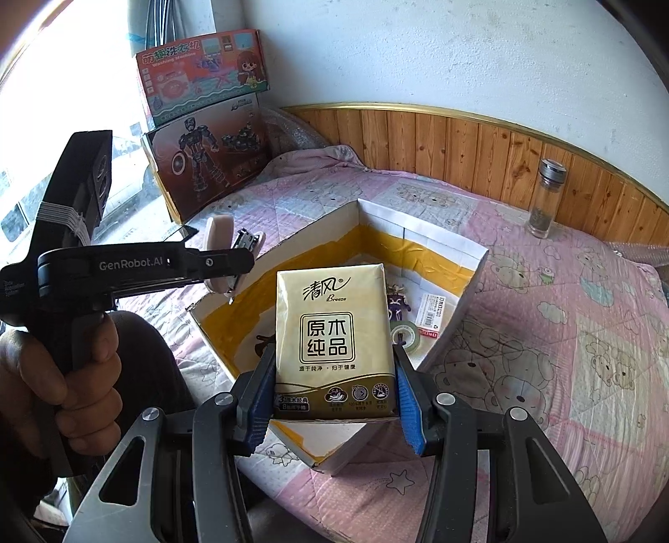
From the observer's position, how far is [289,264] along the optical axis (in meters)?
0.355

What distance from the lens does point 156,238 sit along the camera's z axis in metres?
0.679

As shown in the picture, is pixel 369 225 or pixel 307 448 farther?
pixel 369 225

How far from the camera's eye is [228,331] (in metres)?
0.324

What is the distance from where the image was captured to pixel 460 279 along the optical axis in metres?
0.339

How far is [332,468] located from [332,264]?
0.307 meters

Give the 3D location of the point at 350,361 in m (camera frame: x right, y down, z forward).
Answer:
(0.006, 0.032, 0.101)

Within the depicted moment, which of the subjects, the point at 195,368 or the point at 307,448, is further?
the point at 195,368

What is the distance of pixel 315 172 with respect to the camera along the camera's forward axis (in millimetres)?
787

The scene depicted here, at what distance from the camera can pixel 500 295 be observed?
0.372 m

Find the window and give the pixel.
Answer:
[62, 138]

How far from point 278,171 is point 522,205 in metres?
0.794

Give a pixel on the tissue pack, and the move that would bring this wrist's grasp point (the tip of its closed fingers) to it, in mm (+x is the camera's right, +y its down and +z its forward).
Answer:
(332, 334), offset (-2, -14, -23)

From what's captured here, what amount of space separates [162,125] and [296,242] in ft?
2.041

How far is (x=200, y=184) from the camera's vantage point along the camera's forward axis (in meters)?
0.710

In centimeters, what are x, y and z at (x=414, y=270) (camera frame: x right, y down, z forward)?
(13.0, -1.7, 40.1)

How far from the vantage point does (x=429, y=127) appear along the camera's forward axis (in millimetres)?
596

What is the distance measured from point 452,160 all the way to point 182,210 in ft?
2.719

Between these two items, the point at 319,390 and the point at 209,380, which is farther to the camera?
the point at 209,380
